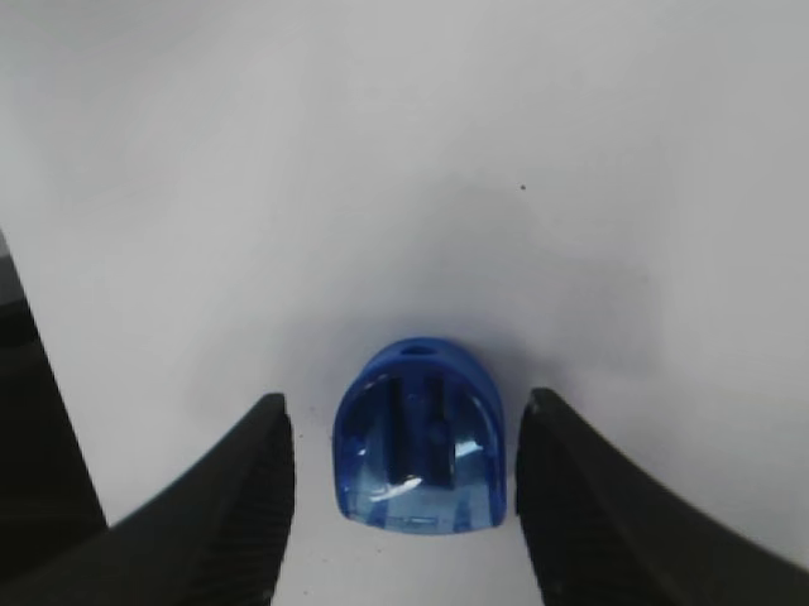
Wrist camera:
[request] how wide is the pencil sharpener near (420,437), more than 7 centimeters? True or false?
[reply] False.
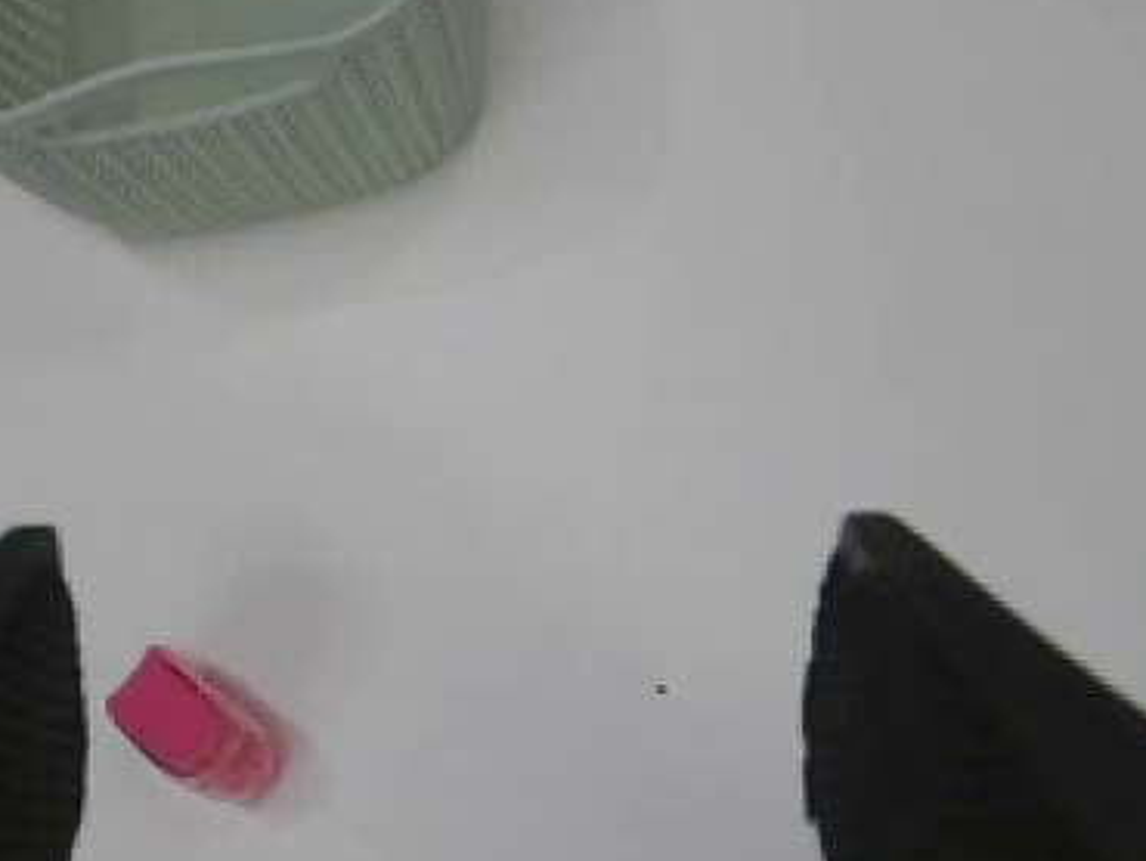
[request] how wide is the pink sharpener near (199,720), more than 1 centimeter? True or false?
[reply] True.
